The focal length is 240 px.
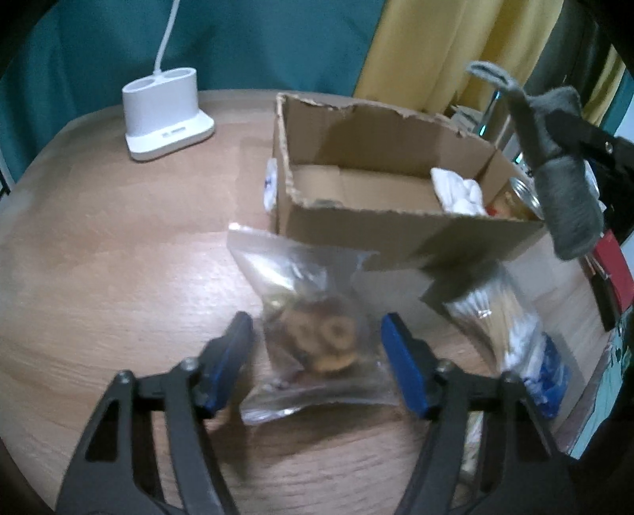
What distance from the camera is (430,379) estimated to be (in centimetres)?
6.8

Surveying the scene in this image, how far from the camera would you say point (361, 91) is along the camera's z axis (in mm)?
388

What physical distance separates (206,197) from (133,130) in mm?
151

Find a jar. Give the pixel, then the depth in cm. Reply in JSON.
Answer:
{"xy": [519, 198], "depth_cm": 15.2}

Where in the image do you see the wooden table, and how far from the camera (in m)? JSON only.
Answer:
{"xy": [119, 258], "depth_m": 0.129}

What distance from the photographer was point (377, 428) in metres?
0.103

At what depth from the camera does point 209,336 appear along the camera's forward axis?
0.118 m

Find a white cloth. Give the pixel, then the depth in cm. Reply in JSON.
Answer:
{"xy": [460, 190], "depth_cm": 19.3}

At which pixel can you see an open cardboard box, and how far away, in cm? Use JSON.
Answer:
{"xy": [357, 222], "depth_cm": 10.5}

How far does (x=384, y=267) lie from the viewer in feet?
0.513

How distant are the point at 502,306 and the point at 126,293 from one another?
25.1cm

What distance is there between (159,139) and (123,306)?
7.15 inches

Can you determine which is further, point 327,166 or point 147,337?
point 327,166

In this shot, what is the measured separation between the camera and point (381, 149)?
204mm

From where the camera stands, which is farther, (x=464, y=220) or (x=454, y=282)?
(x=454, y=282)

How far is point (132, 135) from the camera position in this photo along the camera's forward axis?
0.629 feet

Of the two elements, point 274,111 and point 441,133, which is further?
point 274,111

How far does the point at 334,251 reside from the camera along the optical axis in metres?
0.121

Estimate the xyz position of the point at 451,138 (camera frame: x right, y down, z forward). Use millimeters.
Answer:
(139, -121, 198)

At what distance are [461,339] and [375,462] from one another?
10.0 cm

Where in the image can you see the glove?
(563,190)

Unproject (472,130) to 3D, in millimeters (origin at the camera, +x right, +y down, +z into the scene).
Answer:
(344, -277, 399)
